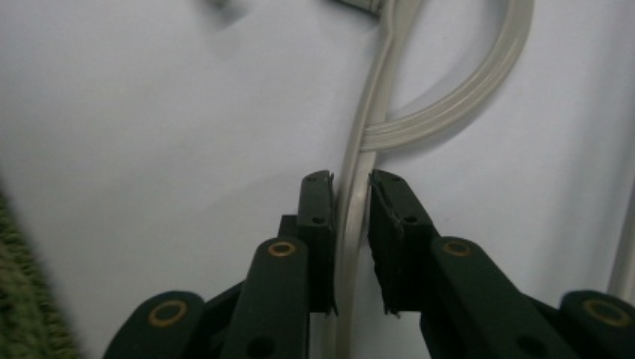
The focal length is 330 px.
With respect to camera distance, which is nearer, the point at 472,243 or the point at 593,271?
the point at 472,243

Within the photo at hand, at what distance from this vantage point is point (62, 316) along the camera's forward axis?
104 mm

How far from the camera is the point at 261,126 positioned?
0.394 feet

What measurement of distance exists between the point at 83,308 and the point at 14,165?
5.9 centimetres

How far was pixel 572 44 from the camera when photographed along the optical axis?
0.128 metres

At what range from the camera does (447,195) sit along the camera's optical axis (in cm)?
11.4

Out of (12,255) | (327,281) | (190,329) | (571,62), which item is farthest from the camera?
(571,62)

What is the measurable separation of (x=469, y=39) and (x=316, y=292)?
0.114 meters

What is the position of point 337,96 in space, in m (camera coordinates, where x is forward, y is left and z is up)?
(0.123, -0.007, 0.031)

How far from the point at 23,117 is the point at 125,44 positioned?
4.6cm

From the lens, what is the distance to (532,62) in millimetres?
127

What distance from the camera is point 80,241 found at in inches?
4.33

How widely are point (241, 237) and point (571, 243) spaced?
11.3cm

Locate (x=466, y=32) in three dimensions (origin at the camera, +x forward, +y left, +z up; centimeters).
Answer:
(12.8, -5.9, 5.9)

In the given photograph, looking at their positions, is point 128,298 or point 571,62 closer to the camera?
point 128,298

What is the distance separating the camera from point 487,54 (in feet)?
0.395

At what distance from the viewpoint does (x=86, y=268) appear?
0.354 feet

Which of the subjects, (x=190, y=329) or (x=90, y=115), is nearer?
(x=190, y=329)

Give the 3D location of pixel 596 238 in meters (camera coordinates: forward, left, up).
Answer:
(0.110, -0.095, -0.020)

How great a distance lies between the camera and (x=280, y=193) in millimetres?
114

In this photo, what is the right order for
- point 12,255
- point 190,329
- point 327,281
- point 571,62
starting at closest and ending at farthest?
point 190,329 → point 327,281 → point 12,255 → point 571,62

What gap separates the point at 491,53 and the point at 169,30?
123 mm
